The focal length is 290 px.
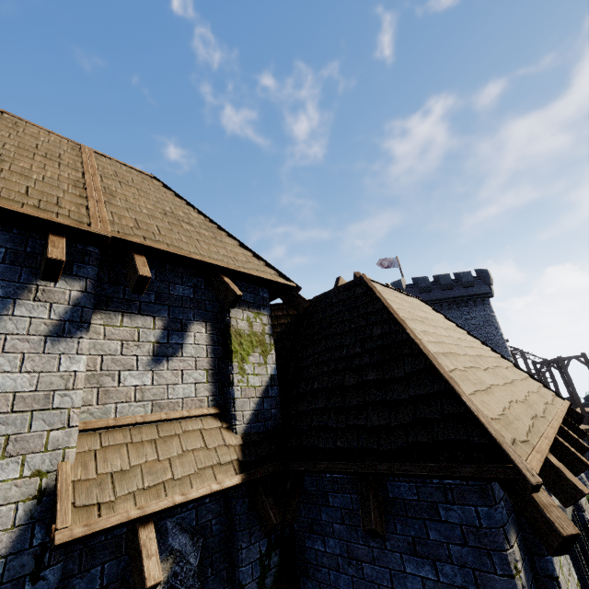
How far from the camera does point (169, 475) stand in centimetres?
333

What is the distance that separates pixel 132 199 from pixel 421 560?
21.3 ft

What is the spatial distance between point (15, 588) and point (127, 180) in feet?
18.9

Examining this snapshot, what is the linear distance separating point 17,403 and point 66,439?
1.84 feet

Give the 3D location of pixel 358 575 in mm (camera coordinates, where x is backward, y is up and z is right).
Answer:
(-3801, -3629, 825)

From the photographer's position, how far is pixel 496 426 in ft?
9.93

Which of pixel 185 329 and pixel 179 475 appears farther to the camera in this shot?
pixel 185 329

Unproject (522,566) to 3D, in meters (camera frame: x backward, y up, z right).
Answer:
(-2.94, -2.72, 2.28)

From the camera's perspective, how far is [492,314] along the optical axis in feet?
108

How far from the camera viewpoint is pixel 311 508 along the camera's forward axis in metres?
4.46

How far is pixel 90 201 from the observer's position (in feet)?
13.3

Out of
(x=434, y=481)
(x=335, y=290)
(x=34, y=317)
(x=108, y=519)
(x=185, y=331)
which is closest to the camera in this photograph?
(x=108, y=519)

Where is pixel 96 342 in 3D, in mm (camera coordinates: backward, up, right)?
(-3600, -591, -2424)

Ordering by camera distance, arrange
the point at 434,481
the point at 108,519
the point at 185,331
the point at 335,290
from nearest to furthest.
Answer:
1. the point at 108,519
2. the point at 434,481
3. the point at 185,331
4. the point at 335,290

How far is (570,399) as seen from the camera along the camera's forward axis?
120 feet

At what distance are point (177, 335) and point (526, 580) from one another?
483cm

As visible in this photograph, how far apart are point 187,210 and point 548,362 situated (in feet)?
144

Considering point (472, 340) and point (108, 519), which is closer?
point (108, 519)

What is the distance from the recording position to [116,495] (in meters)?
2.92

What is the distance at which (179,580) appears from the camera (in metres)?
3.27

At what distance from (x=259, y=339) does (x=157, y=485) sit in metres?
2.53

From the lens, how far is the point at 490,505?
303 cm

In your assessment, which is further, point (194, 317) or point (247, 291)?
point (247, 291)
